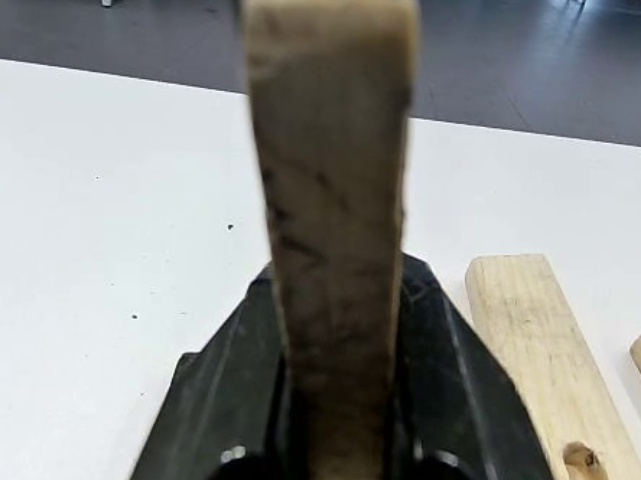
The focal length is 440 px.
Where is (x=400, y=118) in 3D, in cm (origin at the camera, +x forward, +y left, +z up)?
(4.2, -0.8, 1.2)

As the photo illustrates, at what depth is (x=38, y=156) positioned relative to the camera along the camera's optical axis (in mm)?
266

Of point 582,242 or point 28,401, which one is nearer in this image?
point 28,401

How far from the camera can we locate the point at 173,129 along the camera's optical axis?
0.989 ft

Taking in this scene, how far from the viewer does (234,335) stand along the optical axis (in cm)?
6.5

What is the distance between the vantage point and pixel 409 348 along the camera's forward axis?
0.06m

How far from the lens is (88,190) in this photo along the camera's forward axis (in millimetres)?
243

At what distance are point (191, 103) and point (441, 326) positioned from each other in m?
0.31

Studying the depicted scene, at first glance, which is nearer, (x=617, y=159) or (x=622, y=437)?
(x=622, y=437)

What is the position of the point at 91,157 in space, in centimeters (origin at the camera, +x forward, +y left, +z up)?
(26.9, 13.2, 4.8)

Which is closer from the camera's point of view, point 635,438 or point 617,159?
point 635,438

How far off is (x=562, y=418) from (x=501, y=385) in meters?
0.10

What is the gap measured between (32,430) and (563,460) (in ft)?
0.53

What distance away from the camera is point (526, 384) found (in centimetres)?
13.9

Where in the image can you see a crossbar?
[331,232]

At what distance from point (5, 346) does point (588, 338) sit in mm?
230

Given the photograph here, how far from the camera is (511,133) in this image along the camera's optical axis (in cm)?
33.4

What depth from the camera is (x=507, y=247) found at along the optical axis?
0.742ft
